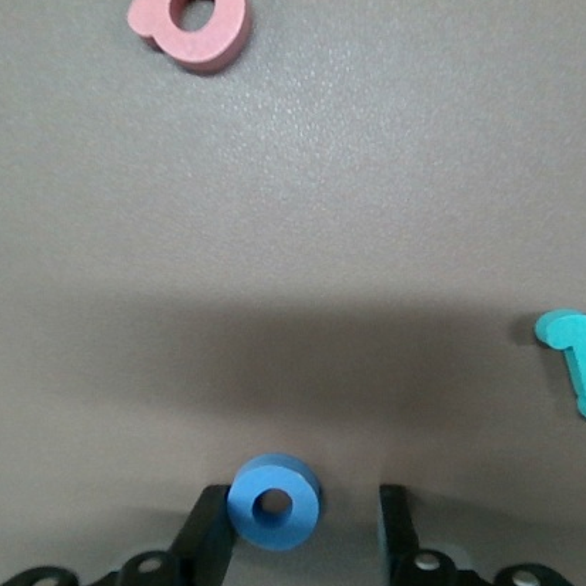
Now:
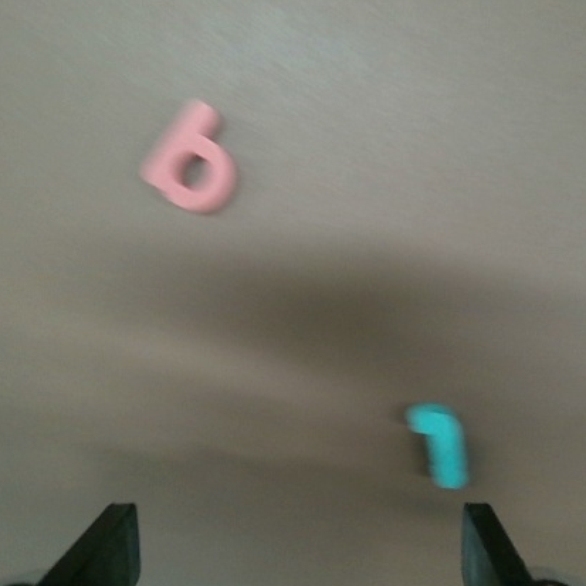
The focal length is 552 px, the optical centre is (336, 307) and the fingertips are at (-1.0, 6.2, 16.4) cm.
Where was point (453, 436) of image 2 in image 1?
out of view
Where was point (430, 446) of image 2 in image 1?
[573, 366]
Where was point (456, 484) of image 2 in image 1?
out of view
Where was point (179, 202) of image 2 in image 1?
[177, 53]
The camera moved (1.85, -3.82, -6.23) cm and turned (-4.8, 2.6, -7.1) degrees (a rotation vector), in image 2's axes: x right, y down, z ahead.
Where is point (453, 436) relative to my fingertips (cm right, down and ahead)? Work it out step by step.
Same point in image 1: out of view, so can't triangulate
Estimated depth ≈ 20.5 cm
Right of the camera = (x - centre x) * depth / focal length = (453 - 336) * 20.5 / 552 = 4.3 cm
Down from the camera = (y - centre y) * depth / focal length = (436 - 307) * 20.5 / 552 = 4.8 cm
Offset = (right, down, depth) - fingertips = (4.3, 4.8, 20.5) - (-1.0, 6.2, 16.4) = (5.3, -1.4, 4.1) cm
Between the fingers? no
